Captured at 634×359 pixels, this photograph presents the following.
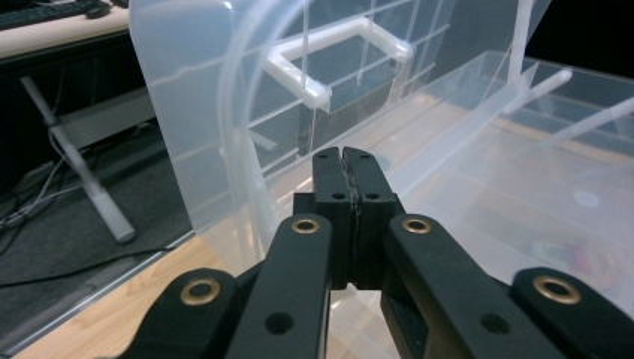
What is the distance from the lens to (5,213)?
138.7 centimetres

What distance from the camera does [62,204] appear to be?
1.427 metres

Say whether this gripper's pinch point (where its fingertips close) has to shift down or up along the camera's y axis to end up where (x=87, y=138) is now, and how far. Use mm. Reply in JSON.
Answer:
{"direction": "up", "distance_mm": 174}

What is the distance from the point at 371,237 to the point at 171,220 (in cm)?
140.1

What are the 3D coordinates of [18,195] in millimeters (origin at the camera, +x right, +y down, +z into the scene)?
(-1368, 71, 1476)

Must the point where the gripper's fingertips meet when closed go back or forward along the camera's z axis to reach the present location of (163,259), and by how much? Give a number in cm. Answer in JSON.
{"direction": "forward", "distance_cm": 26.3}

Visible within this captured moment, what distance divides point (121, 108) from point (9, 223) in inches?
26.12

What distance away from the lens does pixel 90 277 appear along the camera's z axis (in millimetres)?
1130

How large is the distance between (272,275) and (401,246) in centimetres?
2.9

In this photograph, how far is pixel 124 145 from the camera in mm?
1773

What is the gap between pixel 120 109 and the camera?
4.533 ft

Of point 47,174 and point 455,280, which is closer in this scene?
point 455,280

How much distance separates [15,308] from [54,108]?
0.818 m

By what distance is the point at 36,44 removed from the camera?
2.588 ft

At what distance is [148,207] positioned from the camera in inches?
54.95

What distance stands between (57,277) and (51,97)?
2.487 feet

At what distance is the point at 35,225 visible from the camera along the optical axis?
133.1 cm

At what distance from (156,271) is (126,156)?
157.8cm

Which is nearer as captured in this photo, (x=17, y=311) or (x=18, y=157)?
(x=17, y=311)

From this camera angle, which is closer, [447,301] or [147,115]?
[447,301]

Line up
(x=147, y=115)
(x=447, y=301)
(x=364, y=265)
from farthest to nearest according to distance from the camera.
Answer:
1. (x=147, y=115)
2. (x=364, y=265)
3. (x=447, y=301)

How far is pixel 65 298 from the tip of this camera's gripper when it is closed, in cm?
134.0

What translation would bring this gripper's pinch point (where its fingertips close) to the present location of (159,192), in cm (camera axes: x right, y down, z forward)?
(-72.8, 5.5, 136.1)

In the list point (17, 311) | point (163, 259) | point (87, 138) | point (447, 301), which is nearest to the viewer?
point (447, 301)

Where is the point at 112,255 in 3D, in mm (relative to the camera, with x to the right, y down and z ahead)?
(-762, 281, 1202)

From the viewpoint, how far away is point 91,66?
146.5cm

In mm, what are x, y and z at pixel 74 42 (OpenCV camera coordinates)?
(-591, -334, 782)
